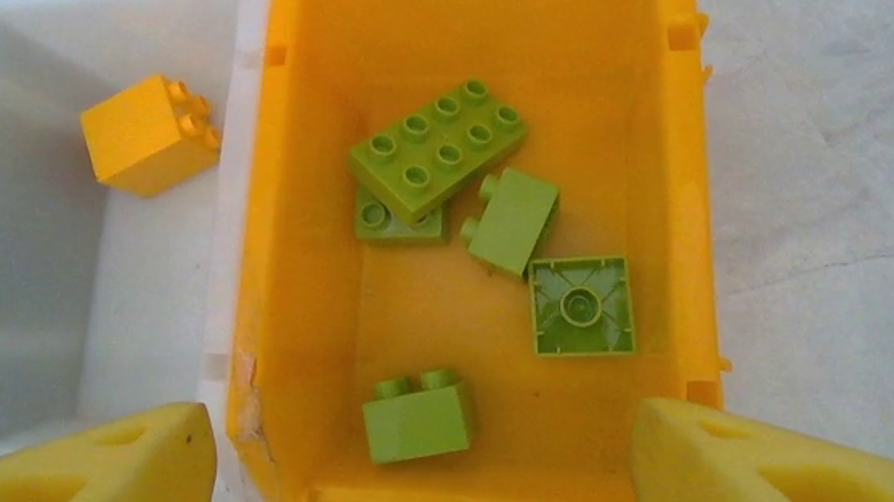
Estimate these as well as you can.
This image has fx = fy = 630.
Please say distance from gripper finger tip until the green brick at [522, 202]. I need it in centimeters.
12.2 cm.

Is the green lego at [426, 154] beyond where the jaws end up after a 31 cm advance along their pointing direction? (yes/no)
No

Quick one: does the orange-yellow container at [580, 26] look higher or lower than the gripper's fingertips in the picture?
The orange-yellow container at [580, 26] is higher in the picture.

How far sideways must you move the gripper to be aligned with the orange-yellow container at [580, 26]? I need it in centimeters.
My estimate is 5.2 cm right.

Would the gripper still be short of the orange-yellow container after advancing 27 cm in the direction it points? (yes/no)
No

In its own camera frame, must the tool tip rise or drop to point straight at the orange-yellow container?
The gripper should go up.

